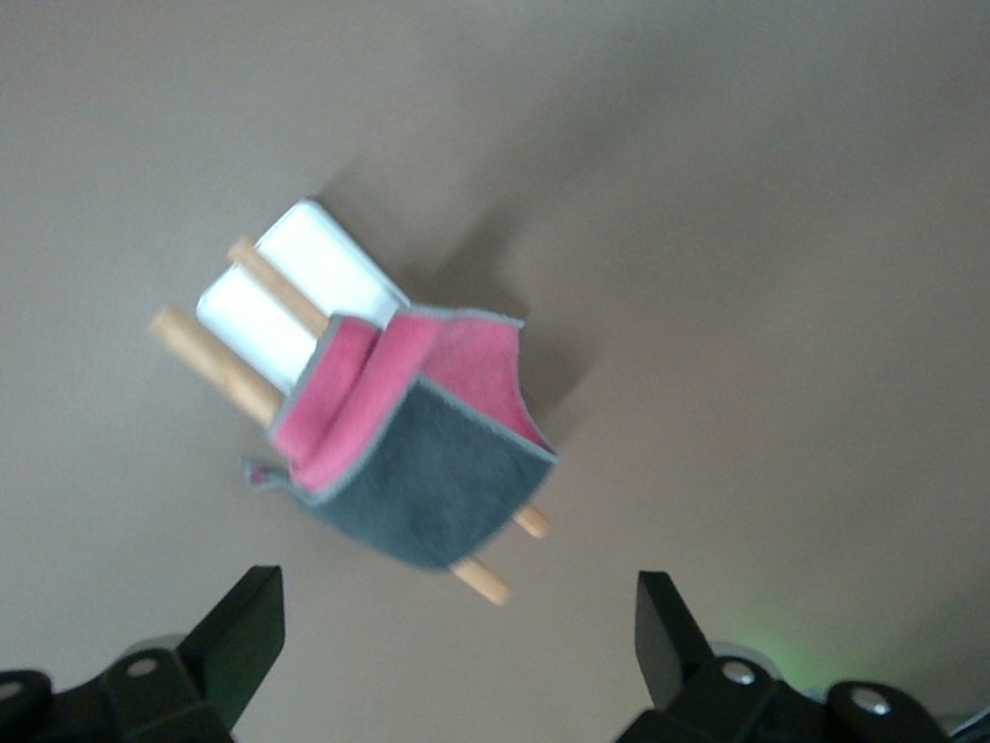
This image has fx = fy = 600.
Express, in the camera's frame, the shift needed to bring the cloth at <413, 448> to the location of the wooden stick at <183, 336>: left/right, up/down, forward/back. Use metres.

left by 0.101 m, up by 0.057 m, back by 0.045 m

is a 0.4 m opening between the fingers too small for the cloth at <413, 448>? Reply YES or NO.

NO

